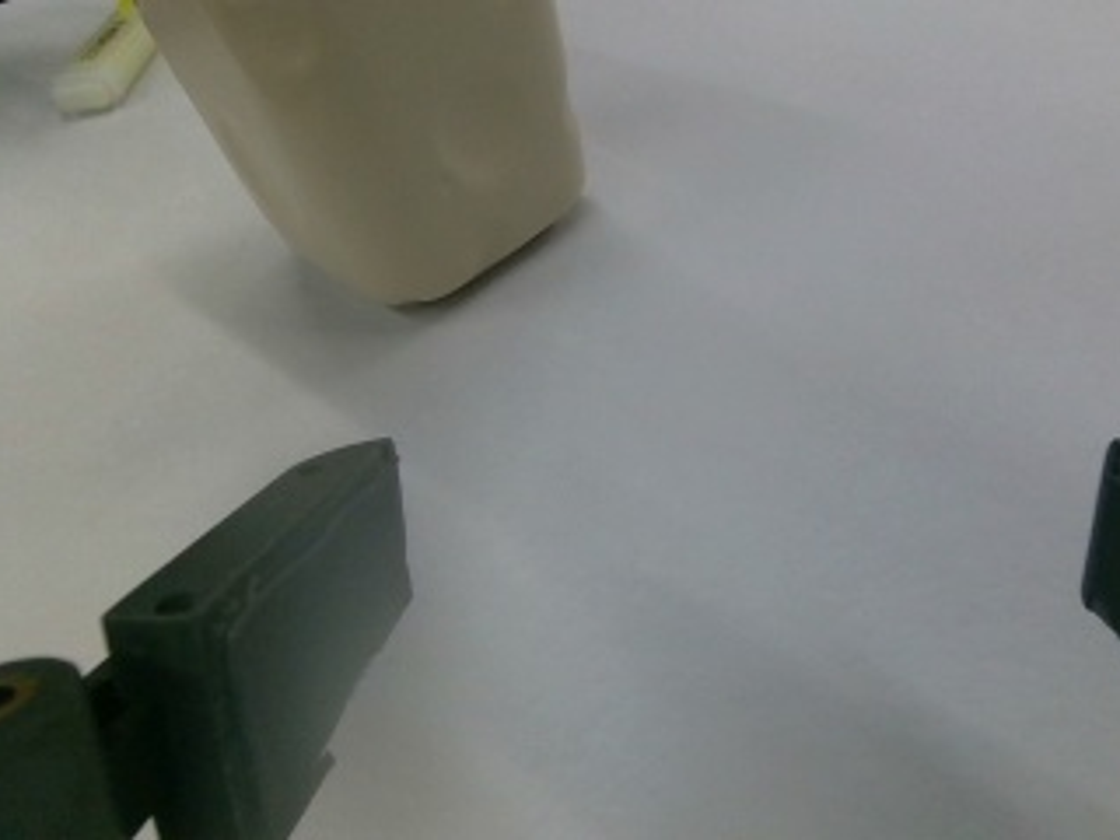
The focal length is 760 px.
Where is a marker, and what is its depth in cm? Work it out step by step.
Location: (99, 57)
Opposite edges: (86, 47), (133, 83)
Apparent size = sqrt((133 - 86)**2 + (83 - 47)**2) = 59 px
True size ~ 2.4 cm
Depth = focal length * true size / apparent size = 760 * 2.4 / 59 = 30.9 cm
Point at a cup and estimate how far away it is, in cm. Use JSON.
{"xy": [390, 120], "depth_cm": 17.1}
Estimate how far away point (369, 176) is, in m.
0.177
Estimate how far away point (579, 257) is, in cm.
22.4
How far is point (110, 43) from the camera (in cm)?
33.8
